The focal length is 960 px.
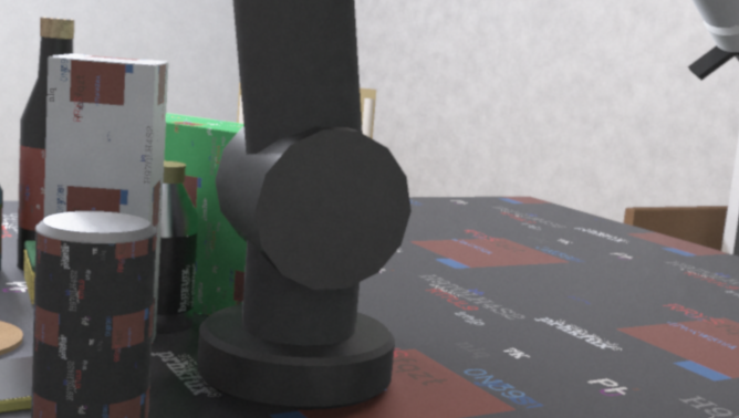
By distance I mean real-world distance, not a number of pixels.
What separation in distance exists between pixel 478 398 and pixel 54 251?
0.995 ft

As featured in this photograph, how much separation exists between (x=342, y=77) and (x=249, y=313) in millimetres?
170

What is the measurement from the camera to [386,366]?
0.650 m

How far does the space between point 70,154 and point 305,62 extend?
6.78 inches

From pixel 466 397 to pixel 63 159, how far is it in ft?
1.034

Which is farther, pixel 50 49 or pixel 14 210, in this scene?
pixel 14 210

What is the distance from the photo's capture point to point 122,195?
2.116ft

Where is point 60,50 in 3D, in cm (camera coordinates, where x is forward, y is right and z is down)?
(86.4, -27.7, -14.2)

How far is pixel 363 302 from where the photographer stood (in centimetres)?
87.9

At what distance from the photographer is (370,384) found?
0.634 m

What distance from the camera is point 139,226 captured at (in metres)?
0.544

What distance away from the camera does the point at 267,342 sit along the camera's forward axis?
0.634m

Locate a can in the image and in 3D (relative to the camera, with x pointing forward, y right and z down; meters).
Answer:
[92, 326], at (0.524, -0.150, 0.064)

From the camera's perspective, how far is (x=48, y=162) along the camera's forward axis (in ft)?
2.091

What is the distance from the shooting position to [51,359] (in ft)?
1.737

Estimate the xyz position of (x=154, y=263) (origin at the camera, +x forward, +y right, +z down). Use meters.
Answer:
(0.551, -0.123, 0.031)
